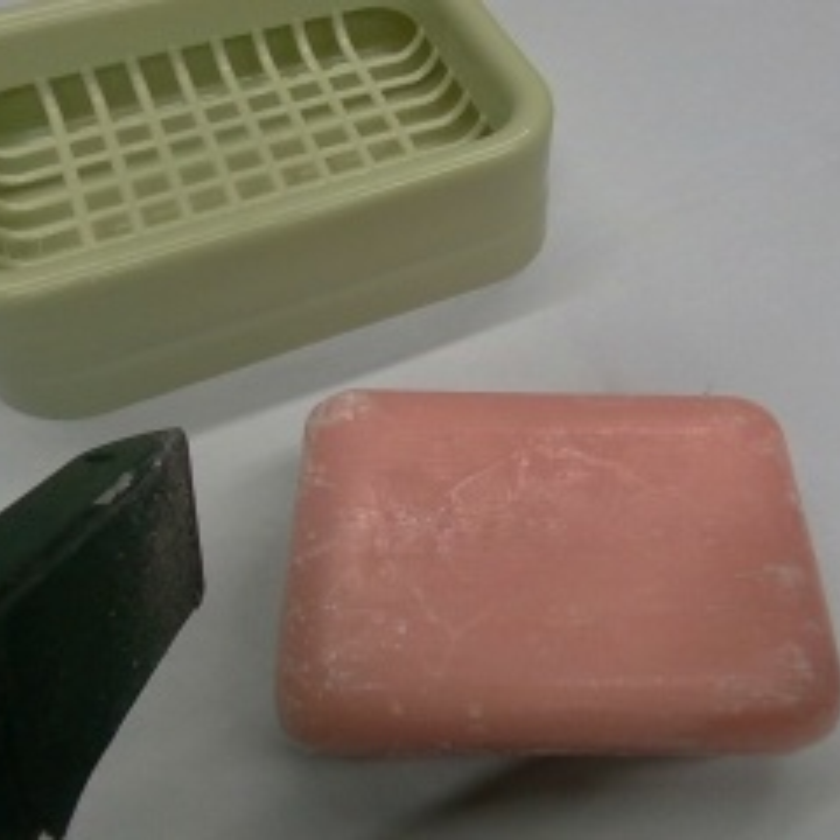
How wide does the hand have to open to take the pink soap bar located at (554, 600) in centimeters? Tell me briefly.
Answer: The pink soap bar located at (554, 600): about 5.0cm.
For my depth test, please say which of the soap dish located at (208, 180) and the pink soap bar located at (554, 600) is the farther object. Tell me briefly.
Answer: the soap dish
Work out how long the pink soap bar located at (554, 600) is. (Unit: centimeters) Answer in a sentence.
Answer: I'd guess 7.3cm.
